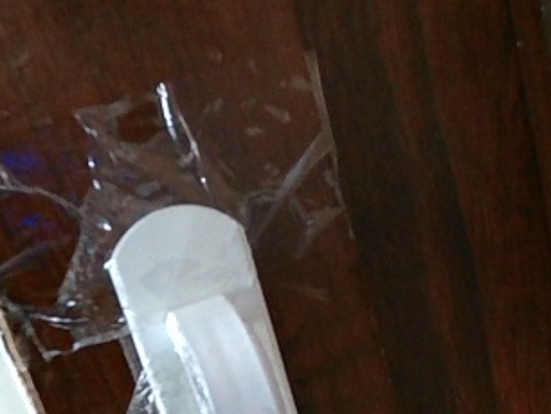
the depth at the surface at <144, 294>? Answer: Approximately 14.3 cm.
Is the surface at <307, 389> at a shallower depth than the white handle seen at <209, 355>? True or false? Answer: False
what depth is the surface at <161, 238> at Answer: Maybe 14.5 cm.
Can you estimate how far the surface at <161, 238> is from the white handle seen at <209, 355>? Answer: approx 2.9 cm
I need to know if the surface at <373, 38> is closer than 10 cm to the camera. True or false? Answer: False
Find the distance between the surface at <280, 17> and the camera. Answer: Roughly 16.4 cm.
